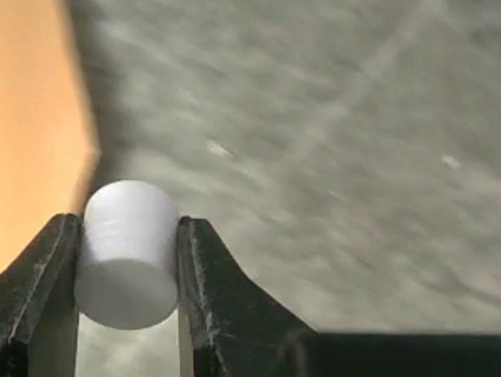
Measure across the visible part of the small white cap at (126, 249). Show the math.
True span ≈ 2.7 cm
Edges: (126, 180), (126, 329)
Span in pixels = 329 - 180 = 149 px
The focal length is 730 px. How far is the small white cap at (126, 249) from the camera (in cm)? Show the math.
Distance from the camera = focal length × true span / span in pixels = 730 × 2.7 / 149 = 13.2 cm
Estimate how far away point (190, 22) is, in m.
0.329
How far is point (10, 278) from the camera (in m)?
0.107
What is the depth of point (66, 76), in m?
0.330
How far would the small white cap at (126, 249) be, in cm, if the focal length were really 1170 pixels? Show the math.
Distance from the camera = focal length × true span / span in pixels = 1170 × 2.7 / 149 = 21.2 cm
